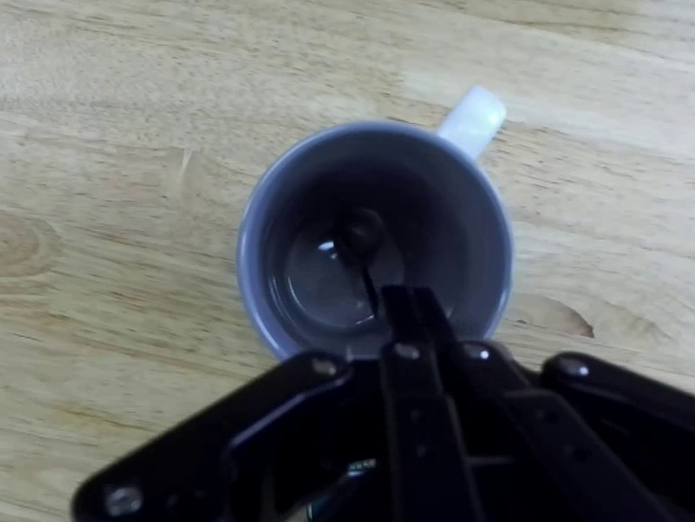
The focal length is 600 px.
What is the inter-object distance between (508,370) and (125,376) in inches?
8.96

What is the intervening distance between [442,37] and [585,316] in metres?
0.162

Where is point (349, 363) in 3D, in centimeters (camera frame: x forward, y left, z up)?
(12.5, 0.0, -2.1)

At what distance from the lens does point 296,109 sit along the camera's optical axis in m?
0.309

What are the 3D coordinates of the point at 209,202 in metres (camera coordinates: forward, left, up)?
(0.303, 0.071, 0.030)

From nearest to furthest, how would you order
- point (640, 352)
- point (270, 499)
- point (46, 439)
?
point (270, 499), point (46, 439), point (640, 352)

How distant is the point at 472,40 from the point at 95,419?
0.275 m

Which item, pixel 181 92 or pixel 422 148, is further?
pixel 181 92

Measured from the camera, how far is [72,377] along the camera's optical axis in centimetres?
29.4

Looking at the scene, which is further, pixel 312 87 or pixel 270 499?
pixel 312 87

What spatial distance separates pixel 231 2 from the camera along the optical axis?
1.014 feet

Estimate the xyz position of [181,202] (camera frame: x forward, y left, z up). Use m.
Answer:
(0.302, 0.086, 0.030)

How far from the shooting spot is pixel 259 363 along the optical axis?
30.1cm

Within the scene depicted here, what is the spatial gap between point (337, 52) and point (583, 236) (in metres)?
0.159

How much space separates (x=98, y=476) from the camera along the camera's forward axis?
0.089 metres

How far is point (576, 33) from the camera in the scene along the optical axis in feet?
1.060

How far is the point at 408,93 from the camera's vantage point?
31.4 cm

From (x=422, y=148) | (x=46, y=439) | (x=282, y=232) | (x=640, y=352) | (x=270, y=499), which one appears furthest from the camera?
(x=640, y=352)

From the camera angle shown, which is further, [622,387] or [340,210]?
[340,210]

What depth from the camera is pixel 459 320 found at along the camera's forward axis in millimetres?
202

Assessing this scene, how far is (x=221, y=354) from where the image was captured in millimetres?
300

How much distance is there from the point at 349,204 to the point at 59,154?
15.2cm

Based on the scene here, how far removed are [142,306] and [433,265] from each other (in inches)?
5.88
